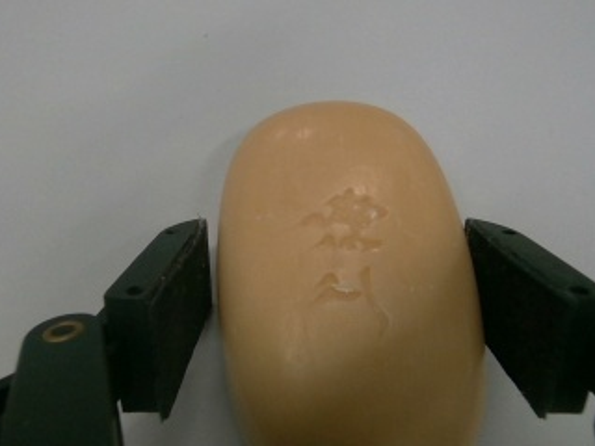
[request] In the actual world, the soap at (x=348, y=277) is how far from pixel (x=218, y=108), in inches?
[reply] 3.0
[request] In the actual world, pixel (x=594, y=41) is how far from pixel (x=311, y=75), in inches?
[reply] 3.8
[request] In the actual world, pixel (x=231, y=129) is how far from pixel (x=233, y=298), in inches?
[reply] 2.5
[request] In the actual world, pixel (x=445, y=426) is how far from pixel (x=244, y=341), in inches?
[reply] 1.5
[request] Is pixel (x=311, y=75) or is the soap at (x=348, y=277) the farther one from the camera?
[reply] pixel (x=311, y=75)
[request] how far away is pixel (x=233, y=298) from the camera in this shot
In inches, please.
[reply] 3.1
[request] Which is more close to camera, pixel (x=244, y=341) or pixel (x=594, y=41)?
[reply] pixel (x=244, y=341)
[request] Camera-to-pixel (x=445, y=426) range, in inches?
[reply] 2.8
